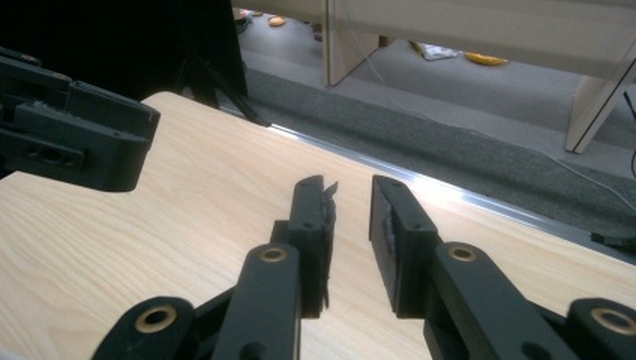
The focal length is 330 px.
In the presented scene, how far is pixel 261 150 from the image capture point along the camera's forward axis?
1.580 feet

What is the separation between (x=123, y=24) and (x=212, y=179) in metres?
1.03

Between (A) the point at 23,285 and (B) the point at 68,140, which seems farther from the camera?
(A) the point at 23,285

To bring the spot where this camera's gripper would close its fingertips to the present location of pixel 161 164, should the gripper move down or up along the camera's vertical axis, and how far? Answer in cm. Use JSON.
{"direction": "up", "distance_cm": 2.9}

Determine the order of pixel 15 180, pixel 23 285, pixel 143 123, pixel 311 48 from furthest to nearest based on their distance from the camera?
pixel 311 48
pixel 15 180
pixel 23 285
pixel 143 123

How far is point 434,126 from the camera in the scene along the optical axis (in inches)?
59.40

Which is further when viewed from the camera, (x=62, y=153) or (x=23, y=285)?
(x=23, y=285)

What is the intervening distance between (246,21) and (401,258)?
2.83 metres

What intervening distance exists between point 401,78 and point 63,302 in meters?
1.80

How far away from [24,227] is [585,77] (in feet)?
6.84

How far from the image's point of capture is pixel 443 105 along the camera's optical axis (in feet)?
5.33

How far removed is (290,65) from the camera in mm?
2004

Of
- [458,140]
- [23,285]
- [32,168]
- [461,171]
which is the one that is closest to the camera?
[32,168]

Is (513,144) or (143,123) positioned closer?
(143,123)

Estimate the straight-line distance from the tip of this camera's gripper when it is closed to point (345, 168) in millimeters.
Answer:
335

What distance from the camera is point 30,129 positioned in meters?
0.11

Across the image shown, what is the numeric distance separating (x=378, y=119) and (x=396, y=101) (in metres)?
0.18

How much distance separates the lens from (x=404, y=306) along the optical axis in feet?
0.26

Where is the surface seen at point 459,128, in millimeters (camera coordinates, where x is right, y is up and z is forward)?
(653, 236, 1493)

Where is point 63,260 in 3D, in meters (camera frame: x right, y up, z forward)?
(-0.286, -0.091, 0.365)

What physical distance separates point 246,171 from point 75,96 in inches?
11.82

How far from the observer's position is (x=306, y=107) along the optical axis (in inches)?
66.40

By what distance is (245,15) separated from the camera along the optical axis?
2558mm

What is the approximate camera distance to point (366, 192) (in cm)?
41.3

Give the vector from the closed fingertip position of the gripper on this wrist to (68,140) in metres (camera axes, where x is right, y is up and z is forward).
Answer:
(-0.097, 0.020, 0.001)

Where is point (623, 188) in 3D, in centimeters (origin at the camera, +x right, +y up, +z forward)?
(112.5, -3.1, 119.1)

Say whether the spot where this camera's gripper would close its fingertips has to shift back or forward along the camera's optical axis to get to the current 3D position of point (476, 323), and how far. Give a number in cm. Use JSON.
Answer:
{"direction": "back", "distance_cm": 6.0}
